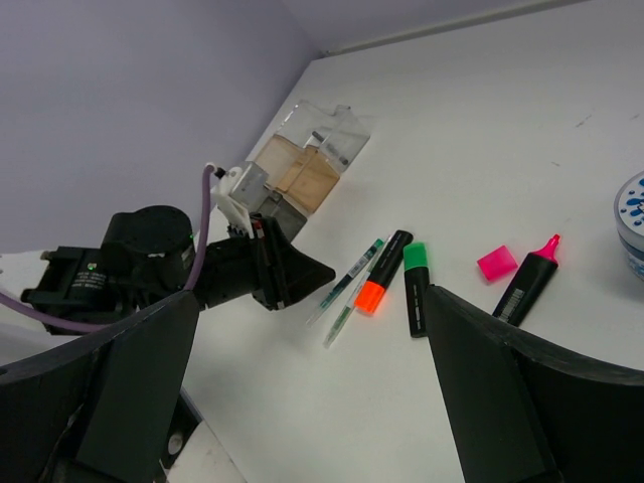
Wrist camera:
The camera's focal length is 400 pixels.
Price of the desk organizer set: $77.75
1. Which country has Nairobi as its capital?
Kenya
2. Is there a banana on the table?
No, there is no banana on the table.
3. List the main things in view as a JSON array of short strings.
["black robot arm with a gripper", "purple cable", "clear divided organizer", "two slim pens", "black and orange highlighter", "black and green highlighter", "black and pink highlighter", "pink cap", "round tub", "white table", "dark gripper jaws"]
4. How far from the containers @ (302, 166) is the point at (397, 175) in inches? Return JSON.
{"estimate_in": 5.6}
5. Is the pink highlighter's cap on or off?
The cap is off, leaving the pink tip exposed.
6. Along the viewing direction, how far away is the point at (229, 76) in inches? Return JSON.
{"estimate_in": 32.7}
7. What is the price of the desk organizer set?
The desk organizer set costs $77.75.
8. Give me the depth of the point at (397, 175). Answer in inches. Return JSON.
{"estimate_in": 21.1}
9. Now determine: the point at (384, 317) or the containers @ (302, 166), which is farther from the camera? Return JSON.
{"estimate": "containers @ (302, 166)"}
